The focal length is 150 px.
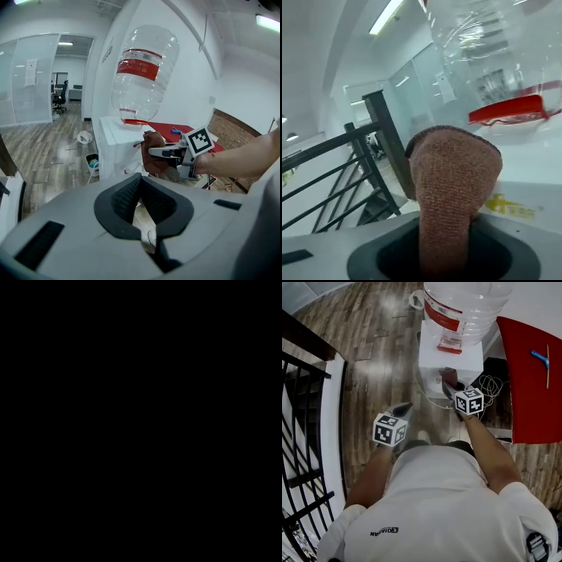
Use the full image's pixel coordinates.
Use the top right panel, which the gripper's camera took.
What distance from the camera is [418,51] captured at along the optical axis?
2.96 m

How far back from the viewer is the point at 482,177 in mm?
77

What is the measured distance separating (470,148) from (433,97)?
3.37 m

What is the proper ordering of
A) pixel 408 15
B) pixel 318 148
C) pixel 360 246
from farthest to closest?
pixel 408 15
pixel 318 148
pixel 360 246

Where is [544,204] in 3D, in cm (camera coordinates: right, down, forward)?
(9.8, 5.4, 8.8)

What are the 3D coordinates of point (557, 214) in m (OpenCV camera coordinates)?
(0.109, 0.064, 0.080)

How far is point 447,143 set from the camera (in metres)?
0.08

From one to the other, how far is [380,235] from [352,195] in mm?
2663

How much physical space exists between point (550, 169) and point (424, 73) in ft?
11.43

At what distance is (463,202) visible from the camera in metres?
0.07

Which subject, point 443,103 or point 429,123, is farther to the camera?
point 429,123

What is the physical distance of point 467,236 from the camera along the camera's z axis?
0.07 m

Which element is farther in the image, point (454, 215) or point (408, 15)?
point (408, 15)

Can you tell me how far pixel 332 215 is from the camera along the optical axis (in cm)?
203.0

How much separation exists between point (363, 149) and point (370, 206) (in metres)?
1.30

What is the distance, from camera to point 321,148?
3.520ft

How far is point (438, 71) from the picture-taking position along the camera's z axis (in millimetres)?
2948

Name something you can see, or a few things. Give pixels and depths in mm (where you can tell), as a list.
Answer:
- cloth [453,181]: 74 mm
- bottle [497,8]
